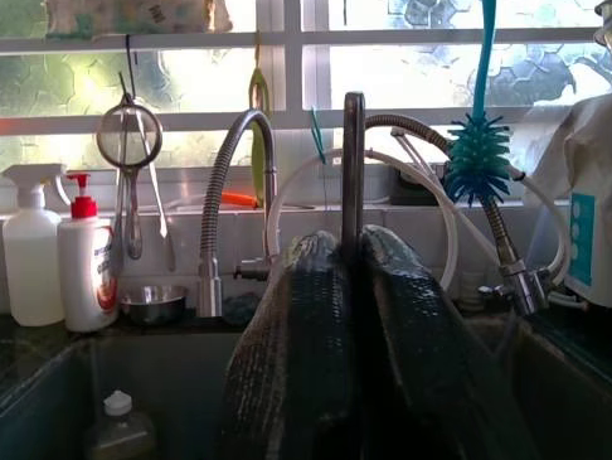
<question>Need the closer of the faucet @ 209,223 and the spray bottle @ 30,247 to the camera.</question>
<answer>the faucet</answer>
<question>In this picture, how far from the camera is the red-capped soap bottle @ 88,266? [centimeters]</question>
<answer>58.1 centimeters</answer>
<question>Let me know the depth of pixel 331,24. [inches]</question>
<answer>25.6 inches</answer>
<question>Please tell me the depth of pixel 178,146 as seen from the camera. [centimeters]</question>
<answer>68.9 centimeters</answer>
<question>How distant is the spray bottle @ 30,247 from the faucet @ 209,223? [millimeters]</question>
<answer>278 millimeters</answer>
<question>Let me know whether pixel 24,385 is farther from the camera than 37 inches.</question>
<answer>no</answer>
